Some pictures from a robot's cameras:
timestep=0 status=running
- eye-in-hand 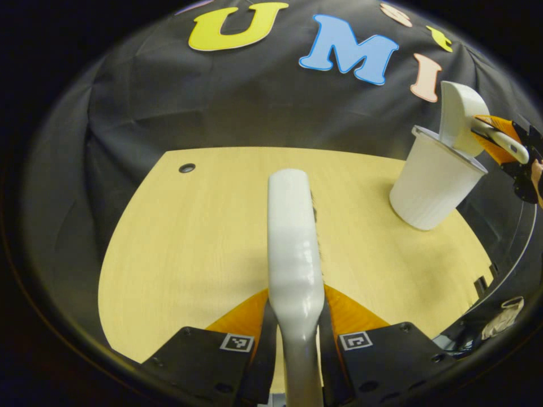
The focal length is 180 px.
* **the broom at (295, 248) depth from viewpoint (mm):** 119
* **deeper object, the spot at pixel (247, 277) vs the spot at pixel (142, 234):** spot at pixel (142, 234)
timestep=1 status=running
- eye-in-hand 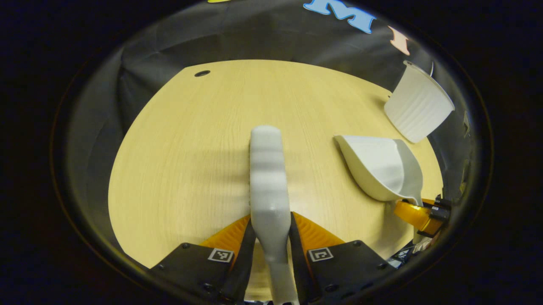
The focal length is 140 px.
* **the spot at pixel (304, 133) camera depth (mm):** 233
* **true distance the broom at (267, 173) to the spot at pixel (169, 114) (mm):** 287
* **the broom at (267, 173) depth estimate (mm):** 141
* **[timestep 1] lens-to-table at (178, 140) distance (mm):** 205
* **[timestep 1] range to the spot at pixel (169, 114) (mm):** 239
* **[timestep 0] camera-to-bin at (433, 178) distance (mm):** 263
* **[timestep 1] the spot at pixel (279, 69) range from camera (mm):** 388
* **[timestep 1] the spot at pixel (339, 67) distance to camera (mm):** 460
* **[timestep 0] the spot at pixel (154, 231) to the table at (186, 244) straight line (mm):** 97
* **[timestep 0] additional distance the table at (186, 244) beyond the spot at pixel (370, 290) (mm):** 74
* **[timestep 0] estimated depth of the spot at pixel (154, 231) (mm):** 331
